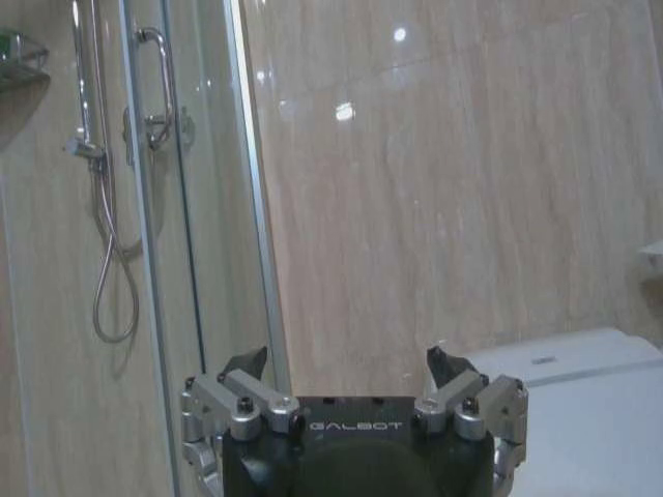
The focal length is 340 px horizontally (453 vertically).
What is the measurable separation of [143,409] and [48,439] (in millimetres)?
342

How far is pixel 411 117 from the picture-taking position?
0.932m

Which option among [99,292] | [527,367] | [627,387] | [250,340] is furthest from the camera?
[99,292]

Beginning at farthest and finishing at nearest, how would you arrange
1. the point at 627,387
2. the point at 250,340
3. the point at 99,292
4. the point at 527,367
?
the point at 99,292, the point at 250,340, the point at 527,367, the point at 627,387

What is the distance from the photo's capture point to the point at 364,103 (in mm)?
949

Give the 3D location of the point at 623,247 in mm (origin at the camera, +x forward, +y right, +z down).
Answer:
(845, 745, -8)

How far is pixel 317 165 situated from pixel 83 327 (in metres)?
0.826

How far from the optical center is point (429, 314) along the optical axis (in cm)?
88.7

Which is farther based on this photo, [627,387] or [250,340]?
[250,340]

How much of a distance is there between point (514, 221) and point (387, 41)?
1.668 feet

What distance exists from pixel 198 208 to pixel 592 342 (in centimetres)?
78.9

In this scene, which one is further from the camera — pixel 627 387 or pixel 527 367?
pixel 527 367

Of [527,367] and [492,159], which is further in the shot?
[492,159]

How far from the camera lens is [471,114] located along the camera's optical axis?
3.011ft

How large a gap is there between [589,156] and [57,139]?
5.227ft

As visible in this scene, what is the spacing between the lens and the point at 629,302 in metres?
0.833

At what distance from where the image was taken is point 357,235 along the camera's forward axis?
92.4cm

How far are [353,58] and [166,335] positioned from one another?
756 millimetres

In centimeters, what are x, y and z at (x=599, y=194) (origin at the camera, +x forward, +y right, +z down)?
(86.5, 69.9, -11.3)

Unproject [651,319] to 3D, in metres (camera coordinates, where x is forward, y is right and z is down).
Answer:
(0.820, 0.791, 0.125)

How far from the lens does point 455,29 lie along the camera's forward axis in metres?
0.932

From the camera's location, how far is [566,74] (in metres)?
0.895

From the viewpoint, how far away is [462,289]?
2.908 ft
